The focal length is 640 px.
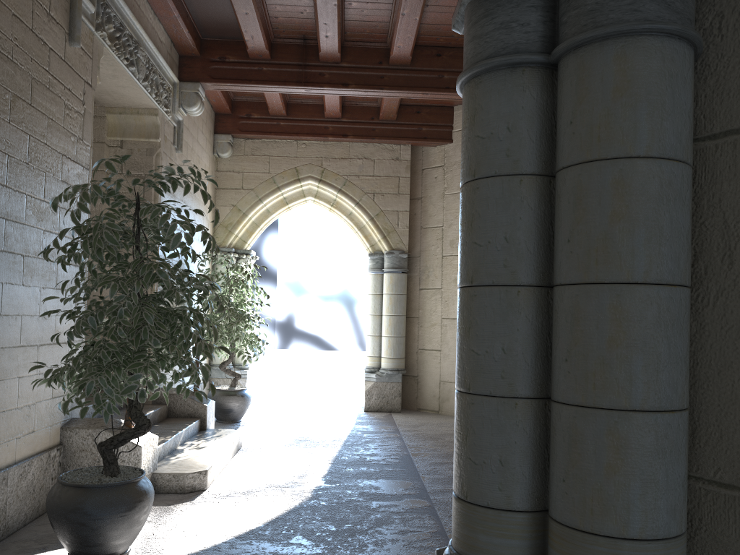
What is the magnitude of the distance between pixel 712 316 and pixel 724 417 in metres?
0.20

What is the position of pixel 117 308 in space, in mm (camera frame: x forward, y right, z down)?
(2627, -1036, 7)

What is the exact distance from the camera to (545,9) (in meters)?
1.33

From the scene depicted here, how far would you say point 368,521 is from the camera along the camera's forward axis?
312cm

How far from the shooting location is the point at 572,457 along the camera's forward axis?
48.0 inches

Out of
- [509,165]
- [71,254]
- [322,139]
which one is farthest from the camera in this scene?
[322,139]

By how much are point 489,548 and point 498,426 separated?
254mm

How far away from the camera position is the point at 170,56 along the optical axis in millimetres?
5115

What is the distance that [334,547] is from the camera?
2.75 meters

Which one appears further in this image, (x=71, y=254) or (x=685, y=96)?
(x=71, y=254)

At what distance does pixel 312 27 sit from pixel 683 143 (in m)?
4.54

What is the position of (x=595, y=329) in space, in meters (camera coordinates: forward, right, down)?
(1.19, 0.42, 0.04)

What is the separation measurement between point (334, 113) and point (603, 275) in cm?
594

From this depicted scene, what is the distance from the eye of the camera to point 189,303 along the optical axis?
118 inches

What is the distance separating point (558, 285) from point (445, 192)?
583 cm

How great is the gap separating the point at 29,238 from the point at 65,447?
1100 mm

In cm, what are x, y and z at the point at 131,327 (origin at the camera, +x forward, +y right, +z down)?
(245, -92, 8)

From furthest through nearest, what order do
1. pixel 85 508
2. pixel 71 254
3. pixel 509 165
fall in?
pixel 71 254, pixel 85 508, pixel 509 165

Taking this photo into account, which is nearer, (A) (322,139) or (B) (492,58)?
(B) (492,58)

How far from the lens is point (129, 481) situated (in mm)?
2528

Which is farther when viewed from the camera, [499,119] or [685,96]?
[499,119]

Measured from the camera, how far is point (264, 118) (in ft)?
22.5

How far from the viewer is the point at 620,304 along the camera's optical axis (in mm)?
1173
